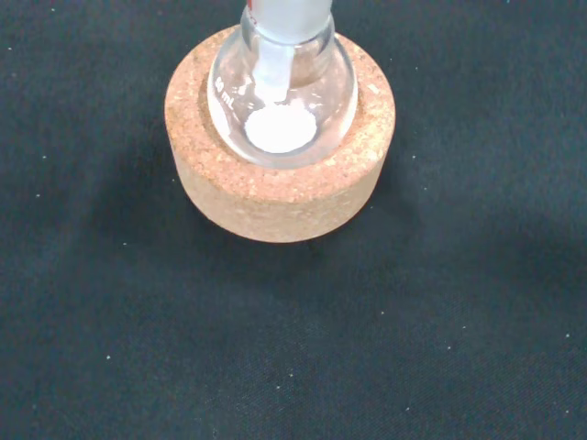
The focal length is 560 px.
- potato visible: no
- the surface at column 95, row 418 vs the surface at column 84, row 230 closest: surface at column 95, row 418
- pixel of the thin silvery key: not in this picture
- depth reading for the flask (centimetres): 17
